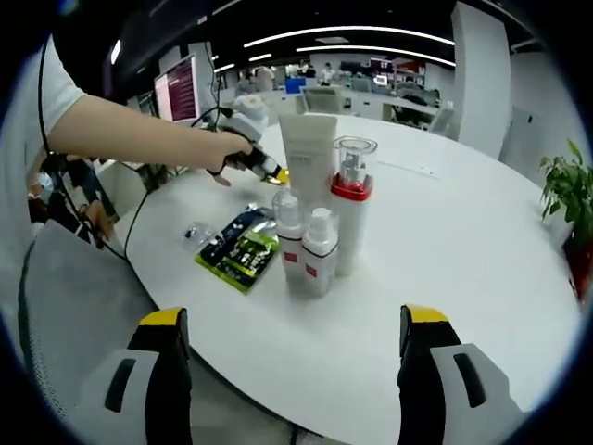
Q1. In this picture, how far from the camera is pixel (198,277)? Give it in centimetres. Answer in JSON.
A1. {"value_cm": 26.4}

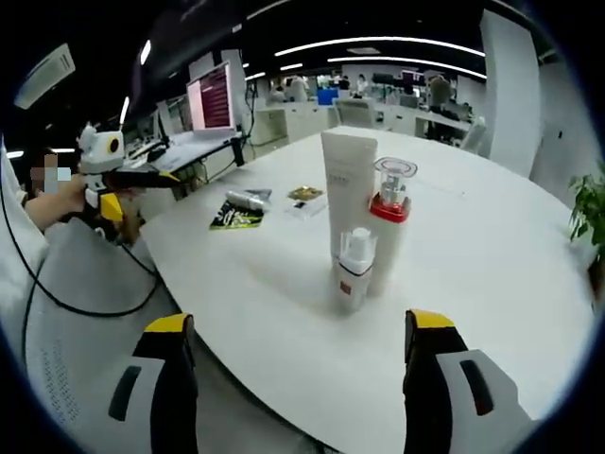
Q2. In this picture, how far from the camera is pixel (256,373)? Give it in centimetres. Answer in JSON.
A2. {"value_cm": 17.8}

